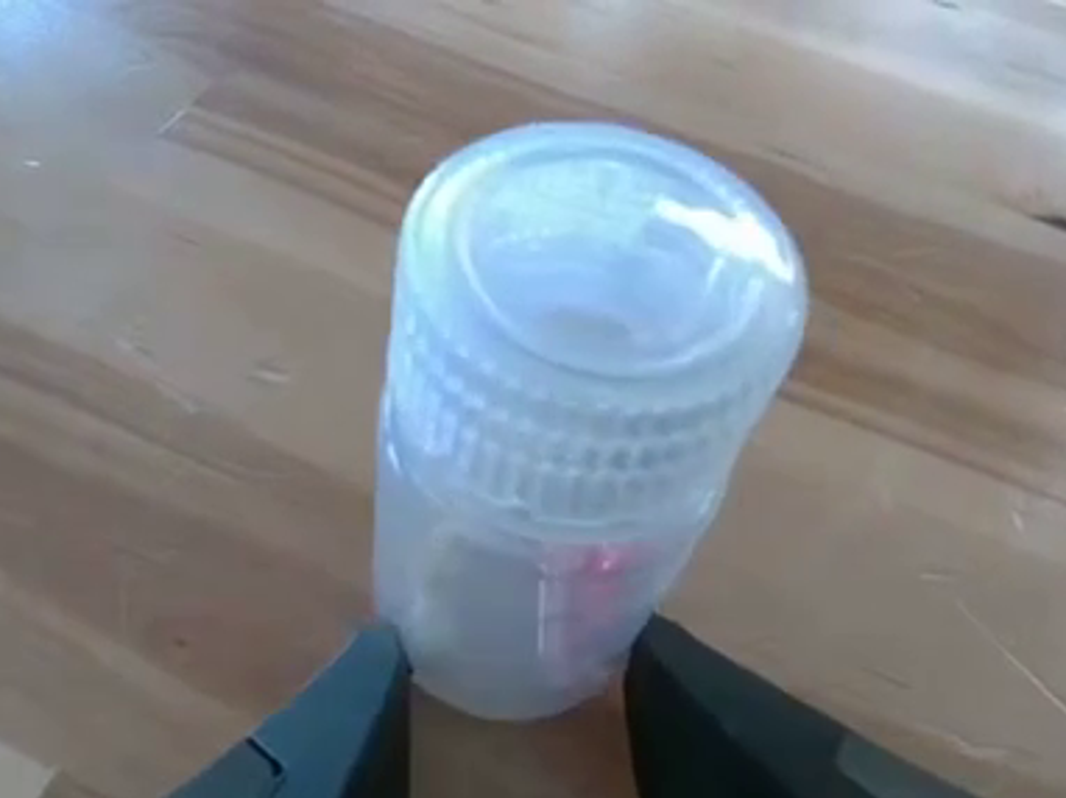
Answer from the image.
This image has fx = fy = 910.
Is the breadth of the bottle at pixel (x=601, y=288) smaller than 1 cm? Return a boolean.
false

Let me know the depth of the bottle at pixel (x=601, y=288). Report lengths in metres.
0.071 m

